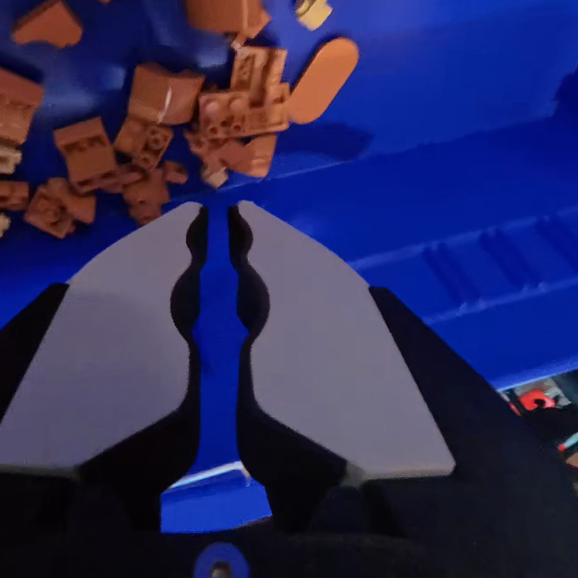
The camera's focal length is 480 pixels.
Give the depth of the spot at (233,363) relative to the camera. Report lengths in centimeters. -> 15.3 centimeters
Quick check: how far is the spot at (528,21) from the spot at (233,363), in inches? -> 6.3 inches
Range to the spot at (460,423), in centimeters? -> 7.7 centimeters
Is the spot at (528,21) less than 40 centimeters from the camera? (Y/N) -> Y
